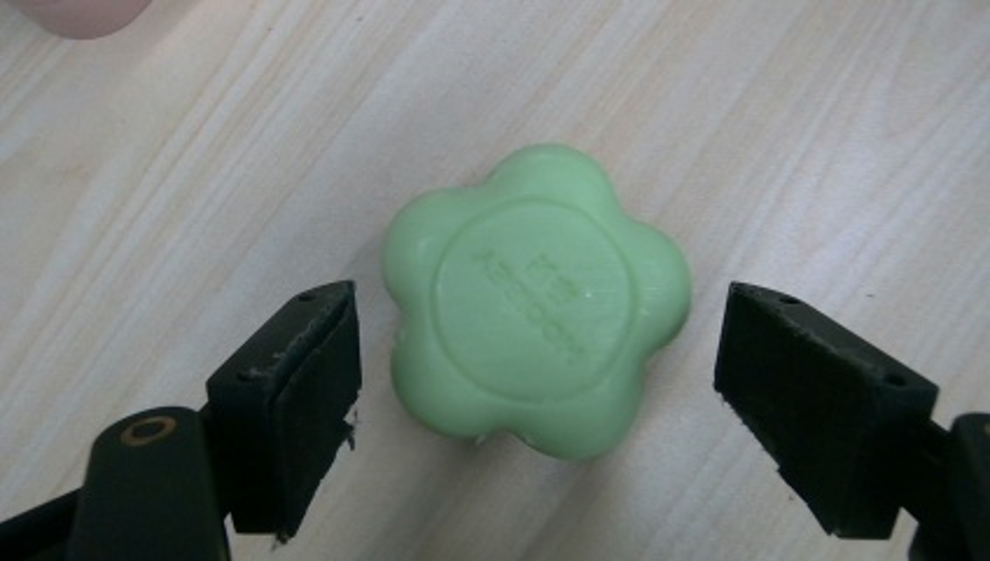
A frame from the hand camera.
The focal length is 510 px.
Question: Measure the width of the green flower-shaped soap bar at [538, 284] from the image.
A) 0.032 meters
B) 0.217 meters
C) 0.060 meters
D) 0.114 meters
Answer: C

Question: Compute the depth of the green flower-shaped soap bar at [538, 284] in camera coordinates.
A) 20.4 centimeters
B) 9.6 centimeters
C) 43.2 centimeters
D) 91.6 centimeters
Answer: B

